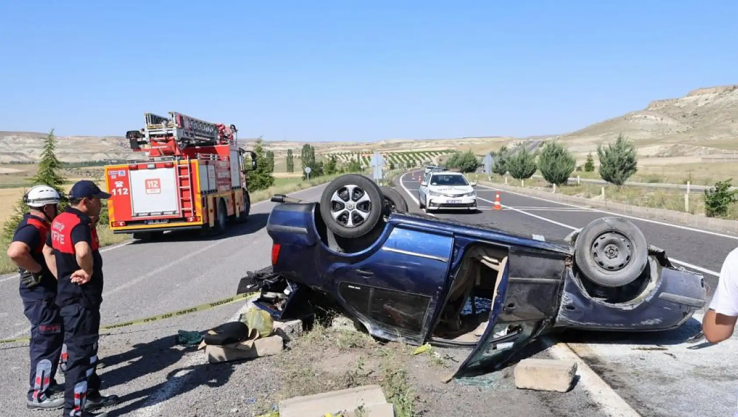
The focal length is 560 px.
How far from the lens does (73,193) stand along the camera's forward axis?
4043 millimetres

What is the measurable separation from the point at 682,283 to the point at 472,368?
2.19 metres

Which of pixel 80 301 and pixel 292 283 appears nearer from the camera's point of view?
pixel 80 301

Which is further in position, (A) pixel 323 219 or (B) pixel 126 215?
(B) pixel 126 215

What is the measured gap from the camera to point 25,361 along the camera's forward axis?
5367 mm

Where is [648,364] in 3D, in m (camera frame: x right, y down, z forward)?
(2.40, 1.34, 4.79)

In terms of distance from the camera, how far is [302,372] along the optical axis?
461cm

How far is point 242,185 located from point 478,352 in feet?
54.9

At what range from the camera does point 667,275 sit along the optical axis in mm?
5145

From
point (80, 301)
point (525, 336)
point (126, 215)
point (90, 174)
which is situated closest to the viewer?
point (80, 301)

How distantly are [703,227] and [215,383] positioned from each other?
14950 millimetres

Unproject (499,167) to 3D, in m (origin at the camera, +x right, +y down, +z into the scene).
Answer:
(14.59, -4.59, 62.38)

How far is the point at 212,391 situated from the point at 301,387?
0.72m

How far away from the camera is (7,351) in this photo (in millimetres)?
5680

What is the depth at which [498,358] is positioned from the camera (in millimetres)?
4668

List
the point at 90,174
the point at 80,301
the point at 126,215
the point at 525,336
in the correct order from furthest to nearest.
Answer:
1. the point at 90,174
2. the point at 126,215
3. the point at 525,336
4. the point at 80,301

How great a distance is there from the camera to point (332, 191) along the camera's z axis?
5.13 m

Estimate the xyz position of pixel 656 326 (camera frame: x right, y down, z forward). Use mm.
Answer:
(2616, 1077, 5082)

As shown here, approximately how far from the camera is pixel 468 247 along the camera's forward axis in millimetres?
4785

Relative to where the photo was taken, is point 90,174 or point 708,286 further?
point 90,174

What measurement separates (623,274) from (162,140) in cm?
1506

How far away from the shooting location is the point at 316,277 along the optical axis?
5.19 metres

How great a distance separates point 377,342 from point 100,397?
239 centimetres
